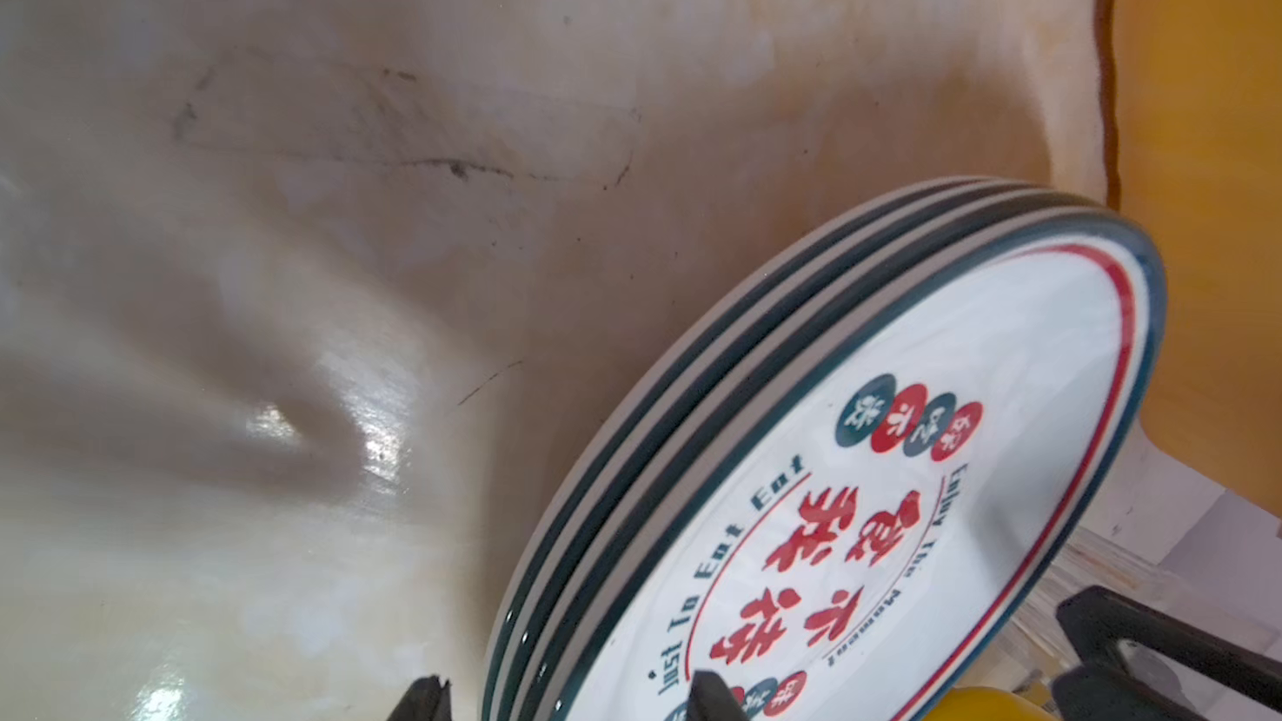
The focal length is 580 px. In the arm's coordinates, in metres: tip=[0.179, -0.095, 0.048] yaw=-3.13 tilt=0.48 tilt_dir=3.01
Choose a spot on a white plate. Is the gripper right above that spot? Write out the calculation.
White plate: at (1006, 315)
Spot straight below the gripper: (546, 702)
Offset right in the image ≈ 0.109 m
Offset up in the image ≈ 0.042 m
Image right, in the arm's axes = (cos(yaw), sin(yaw)) = (cos(-3.13), sin(-3.13)) = (-1.000, -0.012)
Image up, in the arm's axes = (-sin(yaw), cos(yaw)) = (0.012, -1.000)
Move = offset right × image right + offset up × image up = 0.109 × (-1.000, -0.012) + 0.042 × (0.012, -1.000) = (-0.108, -0.043) m
Goal = tip + move = (0.179, -0.095) + (-0.108, -0.043) = (0.071, -0.138) m
Length of the move = √((-0.108)² + (-0.043)²) = 0.116 m
Lined up (within 0.02 m)? 0.116 ≥ 0.02, so no
